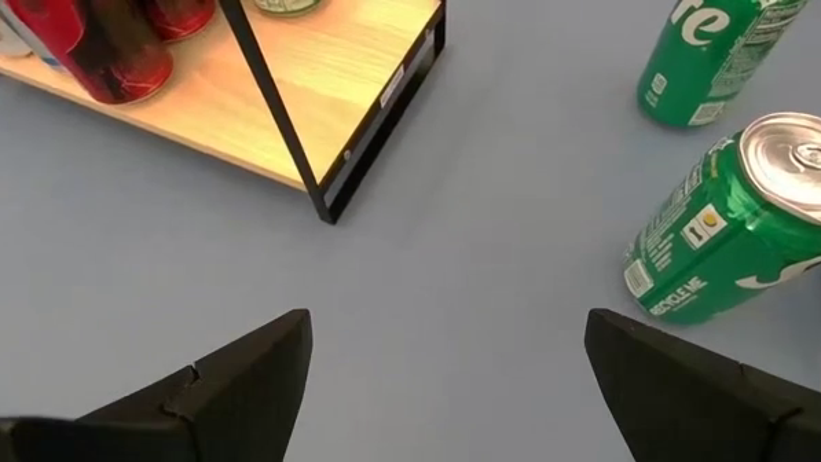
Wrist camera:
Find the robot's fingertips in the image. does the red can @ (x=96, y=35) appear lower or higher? higher
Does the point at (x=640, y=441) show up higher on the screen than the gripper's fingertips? no
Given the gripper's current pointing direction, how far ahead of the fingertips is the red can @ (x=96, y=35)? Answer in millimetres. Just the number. 207
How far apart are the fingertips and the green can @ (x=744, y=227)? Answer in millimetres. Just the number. 151
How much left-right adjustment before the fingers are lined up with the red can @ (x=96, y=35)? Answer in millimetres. left 205
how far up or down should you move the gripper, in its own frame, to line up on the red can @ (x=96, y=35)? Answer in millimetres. up 89
